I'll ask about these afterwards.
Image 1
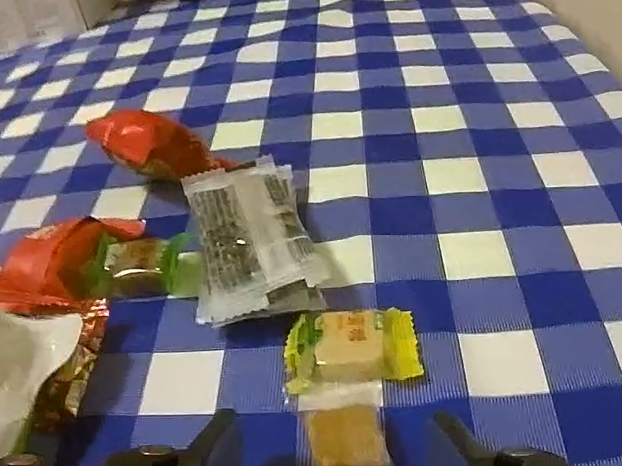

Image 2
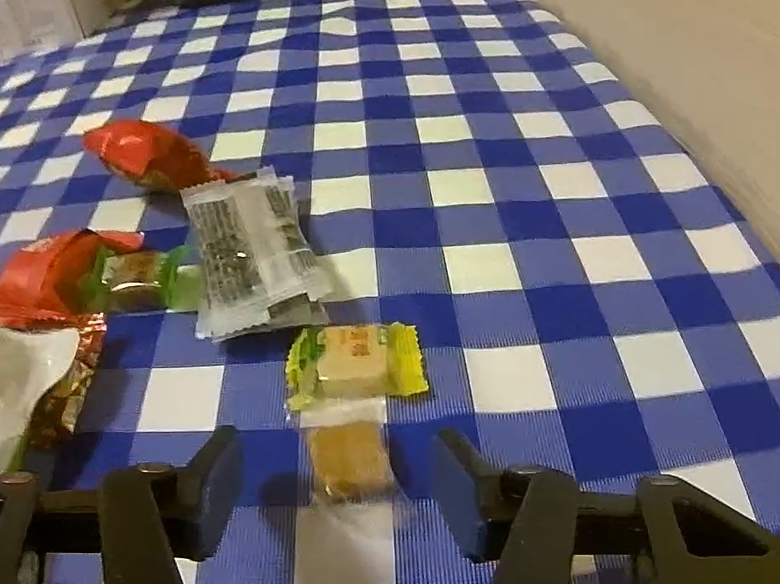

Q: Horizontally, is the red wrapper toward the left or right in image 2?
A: left
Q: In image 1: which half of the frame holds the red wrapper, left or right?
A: left
